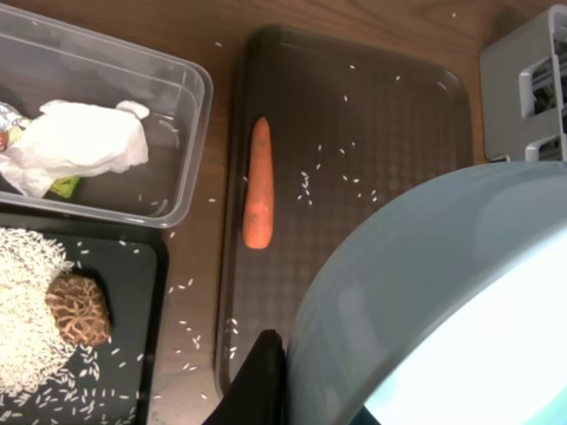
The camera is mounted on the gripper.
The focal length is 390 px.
Query: Of pixel [119, 230] and pixel [493, 185], which is a longer way from the camera?
Result: My answer is pixel [119, 230].
Query: Which one's nearer, pixel [219, 195] or pixel [308, 352]?
Result: Pretty sure it's pixel [308, 352].
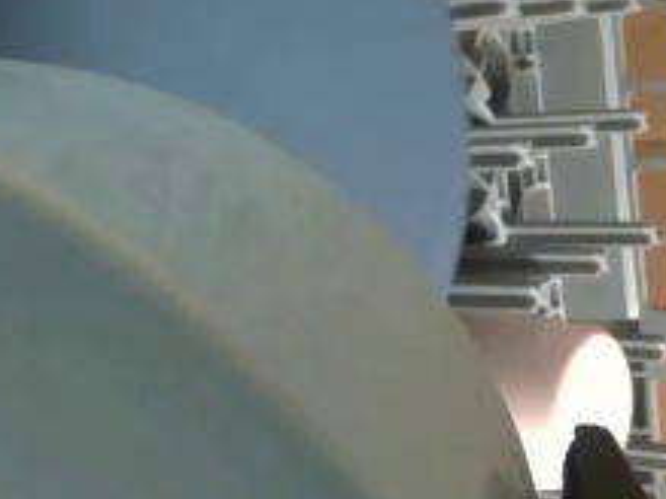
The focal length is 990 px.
Query: Of pixel [460, 162] and pixel [512, 86], which is a longer way from the camera?
Result: My answer is pixel [512, 86].
Query: Which one's nearer, pixel [190, 38] or pixel [564, 281]?
Result: Pretty sure it's pixel [190, 38].
